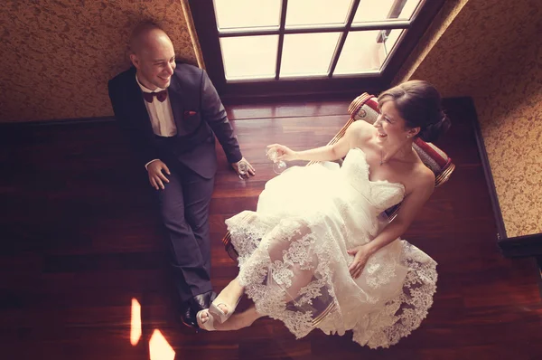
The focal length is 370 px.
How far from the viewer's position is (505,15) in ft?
6.74

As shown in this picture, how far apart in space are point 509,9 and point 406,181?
3.77 ft

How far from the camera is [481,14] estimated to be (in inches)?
79.7

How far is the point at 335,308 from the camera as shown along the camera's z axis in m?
1.71

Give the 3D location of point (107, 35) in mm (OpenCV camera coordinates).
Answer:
(-852, -749, 1936)

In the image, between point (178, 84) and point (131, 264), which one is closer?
point (178, 84)

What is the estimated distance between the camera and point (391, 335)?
80.3 inches

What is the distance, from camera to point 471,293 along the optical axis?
2305 millimetres

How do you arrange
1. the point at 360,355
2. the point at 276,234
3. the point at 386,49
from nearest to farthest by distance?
the point at 276,234 < the point at 360,355 < the point at 386,49

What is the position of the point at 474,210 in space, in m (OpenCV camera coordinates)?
(1.38, 0.20, 2.52)

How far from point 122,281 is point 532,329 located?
2.47 meters

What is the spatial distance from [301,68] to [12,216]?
7.12 feet

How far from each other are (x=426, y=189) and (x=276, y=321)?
113 centimetres

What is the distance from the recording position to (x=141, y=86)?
1.91 m

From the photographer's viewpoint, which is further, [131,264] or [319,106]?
[319,106]

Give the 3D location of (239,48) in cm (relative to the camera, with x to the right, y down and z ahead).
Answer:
(-20, -84, 238)

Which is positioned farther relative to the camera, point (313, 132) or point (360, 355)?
point (313, 132)

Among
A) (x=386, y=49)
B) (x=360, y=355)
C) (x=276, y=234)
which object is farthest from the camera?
(x=386, y=49)

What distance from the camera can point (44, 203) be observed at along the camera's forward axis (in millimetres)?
2471

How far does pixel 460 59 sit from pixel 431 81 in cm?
25

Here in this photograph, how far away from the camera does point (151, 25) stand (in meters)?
1.75

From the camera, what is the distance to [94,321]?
2172mm

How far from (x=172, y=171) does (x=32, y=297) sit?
1.13m
